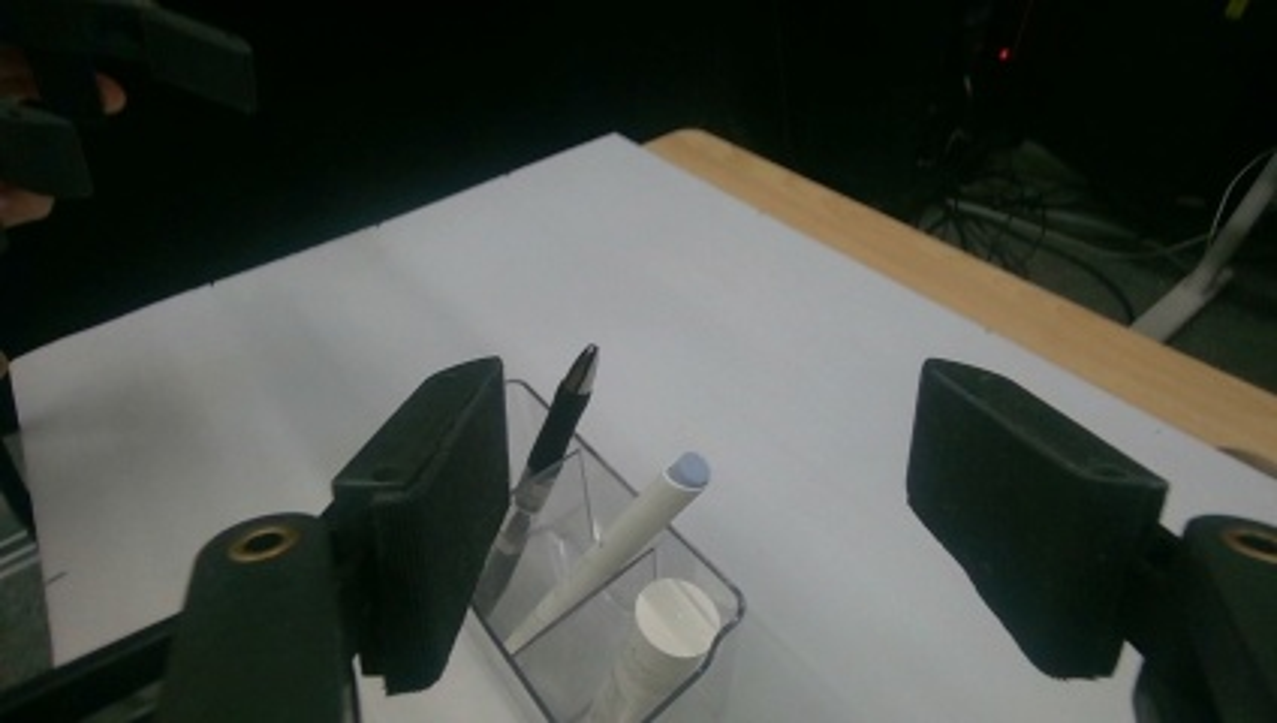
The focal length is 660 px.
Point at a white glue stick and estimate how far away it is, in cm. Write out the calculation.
Position in the image: (676, 613)
Endpoints: (624, 646), (690, 674)
Size in pixels = sqrt((690 - 624)^2 + (674 - 646)^2) = 72 px
Actual size ≈ 2.2 cm
Distance = focal length * actual size / size in pixels = 660 * 2.2 / 72 = 20.2 cm
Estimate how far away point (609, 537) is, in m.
0.211
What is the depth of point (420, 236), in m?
0.527
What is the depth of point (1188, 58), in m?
1.508
